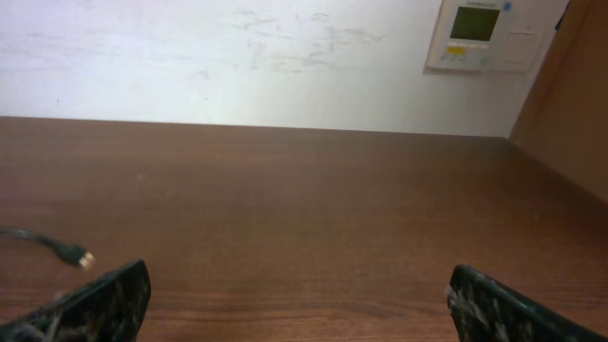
Quick one: depth of the surface at 444,163 (centimetres)? 55.4 centimetres
Distance of the surface at 237,35 from camera < 120 centimetres? Yes
Tell me: the surface at 157,106 or the surface at 462,195, which is nearer the camera? The surface at 462,195
What's the range from the camera to the surface at 107,239 (centimetres)? 32.6 centimetres
Find the depth of the surface at 173,247. Use centimetres. 32.6 centimetres
Work out how far the surface at 462,195 is from the surface at 157,106. Use centimetres. 55.3 centimetres
Give me the direct distance from the surface at 107,239 to the surface at 444,163. Use centimetres. 52.4 centimetres
please estimate depth for the surface at 408,259
Use centimetres. 34.1 centimetres
